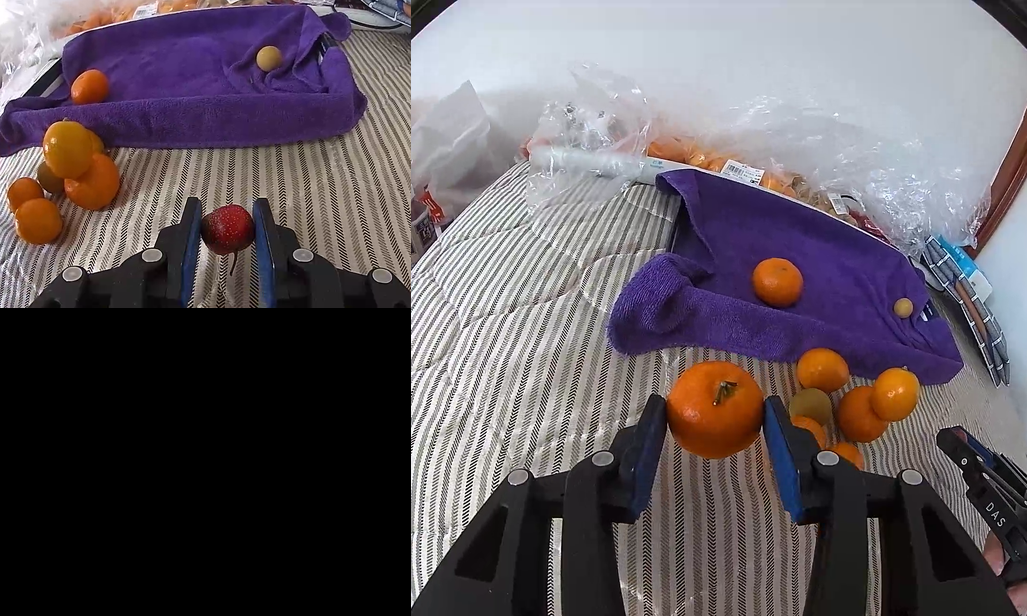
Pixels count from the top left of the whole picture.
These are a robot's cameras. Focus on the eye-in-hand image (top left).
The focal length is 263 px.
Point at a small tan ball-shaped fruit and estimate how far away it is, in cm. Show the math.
Location: (268, 58)
Edges: (257, 63), (281, 52)
Span in the image = √((281 - 257)² + (63 - 52)²) = 26 px
True span ≈ 2.4 cm
Depth = focal length × true span / span in the image = 263 × 2.4 / 26 = 24.3 cm
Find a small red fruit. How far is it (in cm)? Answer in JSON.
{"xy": [227, 228], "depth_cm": 10.5}
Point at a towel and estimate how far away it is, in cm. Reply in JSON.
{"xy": [165, 62], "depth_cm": 28.9}
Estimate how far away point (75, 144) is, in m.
0.133
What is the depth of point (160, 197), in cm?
16.4
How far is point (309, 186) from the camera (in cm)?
15.4
